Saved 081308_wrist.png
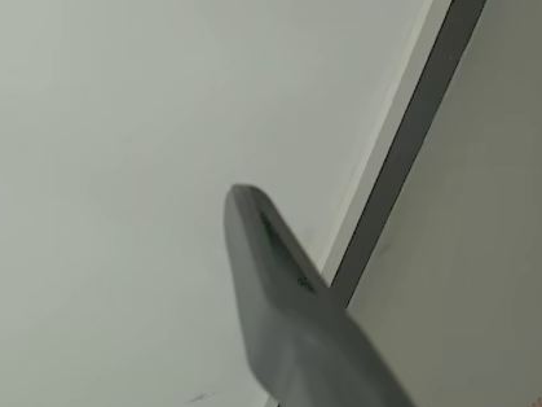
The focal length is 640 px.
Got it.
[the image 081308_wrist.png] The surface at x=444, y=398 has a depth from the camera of 813 mm.
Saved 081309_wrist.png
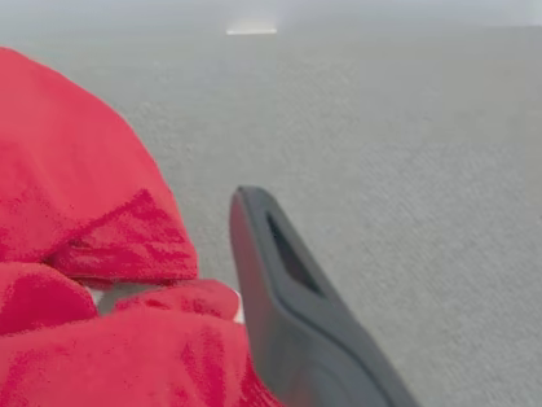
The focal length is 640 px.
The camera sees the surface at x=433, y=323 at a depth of 412 mm.
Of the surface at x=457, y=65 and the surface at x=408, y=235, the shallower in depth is the surface at x=408, y=235.
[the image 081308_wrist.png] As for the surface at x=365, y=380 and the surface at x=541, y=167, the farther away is the surface at x=541, y=167.
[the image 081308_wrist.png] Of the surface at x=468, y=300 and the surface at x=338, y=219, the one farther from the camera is the surface at x=338, y=219.
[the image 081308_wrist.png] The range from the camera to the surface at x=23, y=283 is 827 mm.
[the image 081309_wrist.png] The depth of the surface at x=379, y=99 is 502 mm.
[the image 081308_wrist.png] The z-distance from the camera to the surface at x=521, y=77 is 723 mm.
